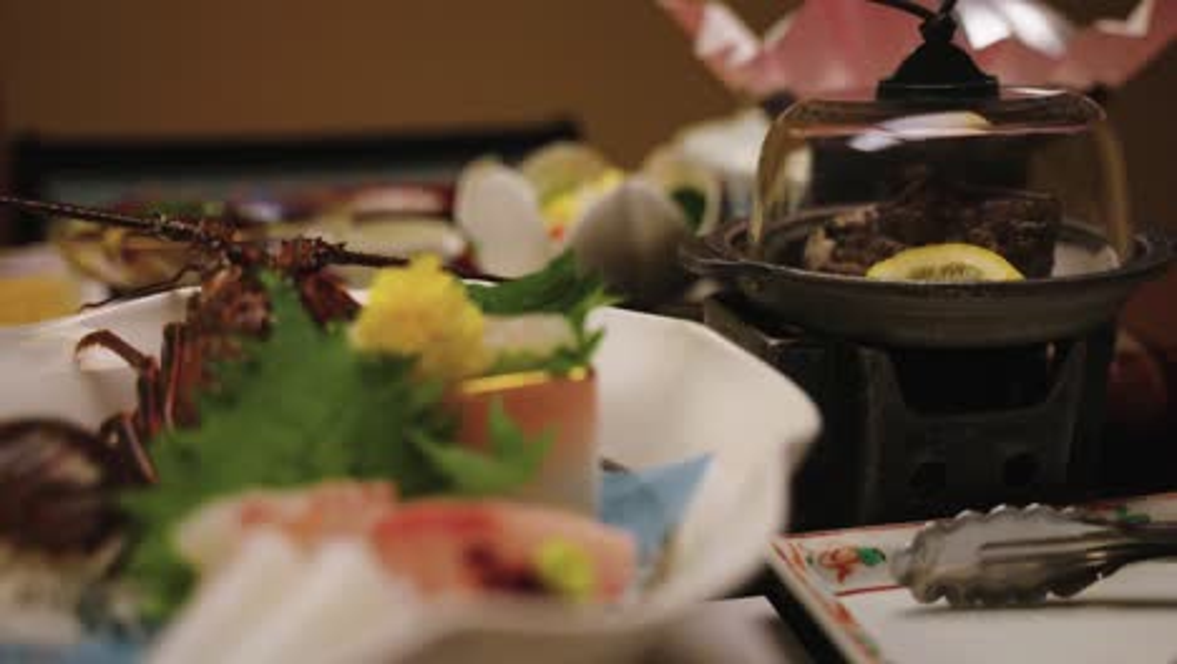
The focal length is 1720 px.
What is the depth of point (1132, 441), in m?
0.641
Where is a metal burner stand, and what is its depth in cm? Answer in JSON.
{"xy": [936, 421], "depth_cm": 57.5}
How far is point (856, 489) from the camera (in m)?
0.583
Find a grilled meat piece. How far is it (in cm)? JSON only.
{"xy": [939, 225], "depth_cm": 61.4}
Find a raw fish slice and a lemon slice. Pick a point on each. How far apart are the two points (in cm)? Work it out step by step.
Raw fish slice: at (496, 547), depth ≈ 40.7 cm
Lemon slice: at (946, 265), depth ≈ 58.0 cm
Gap in the image plane ≈ 16.0 cm
Depth gap = 58.0 − 40.7 = 17.3 cm
Straight-line distance = √(gap in the image plane² + depth gap²) = √(16.0² + 17.3²) = 23.6 cm
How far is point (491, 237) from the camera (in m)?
0.794
